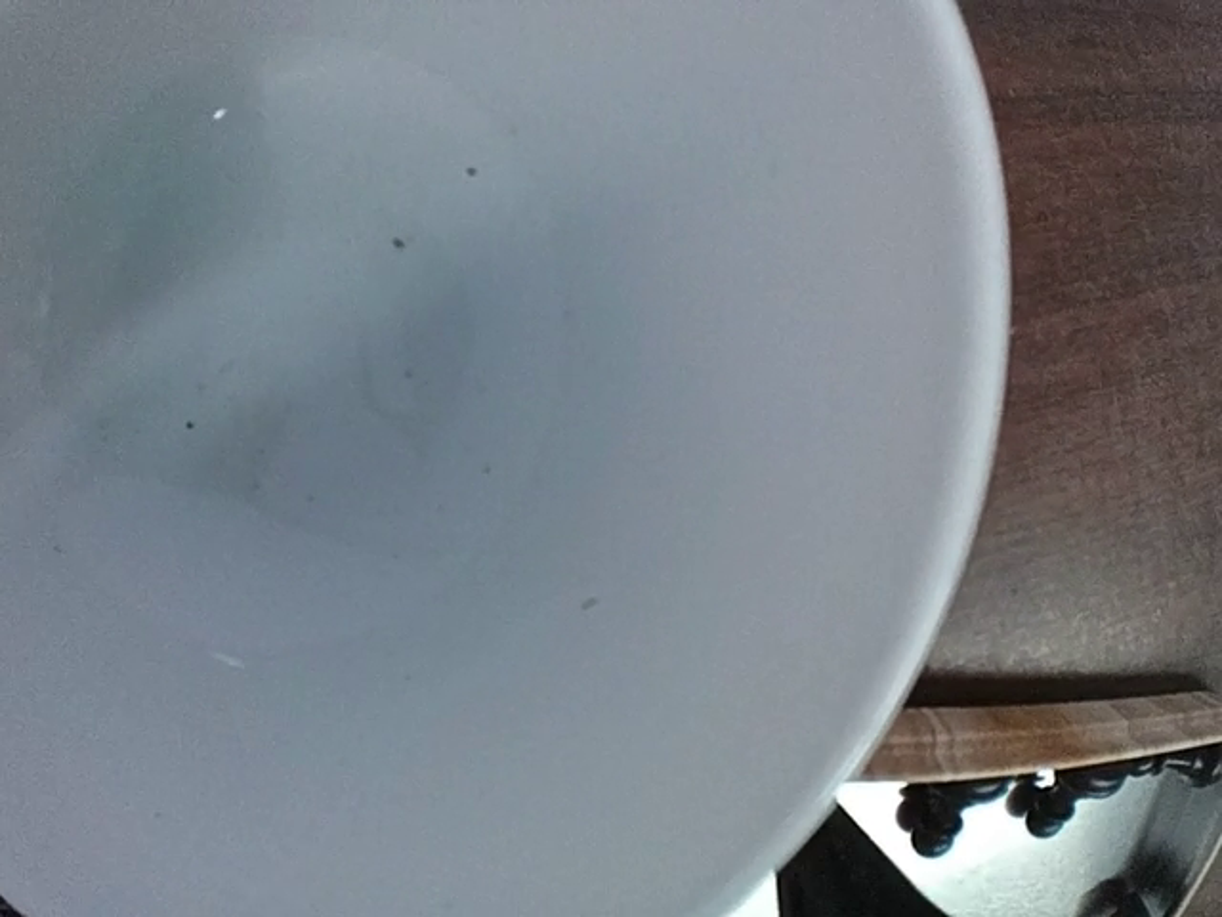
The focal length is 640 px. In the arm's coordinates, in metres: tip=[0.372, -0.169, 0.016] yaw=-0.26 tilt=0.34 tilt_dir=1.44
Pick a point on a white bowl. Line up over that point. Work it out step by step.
White bowl: at (503, 377)
Going straight down, the gripper lands at: (634, 810)
Offset right in the picture ≈ -0.017 m
Offset up in the picture ≈ 0.067 m
Picture right, in the arm's axes = (cos(yaw), sin(yaw)) = (cos(-0.26), sin(-0.26)) = (0.966, -0.257)
Picture up, in the arm's axes = (-sin(yaw), cos(yaw)) = (0.257, 0.966)
Move = offset right · picture right + offset up · picture up = -0.017 · (0.966, -0.257) + 0.067 · (0.257, 0.966) = (0.001, 0.069) m
New position = tip + move = (0.372, -0.169) + (0.001, 0.069) = (0.373, -0.100) m
Length of the move = √(0.001² + 0.069²) = 0.069 m
Lined up to begin with (within 0.02 m)? 0.069 ≥ 0.02, so no
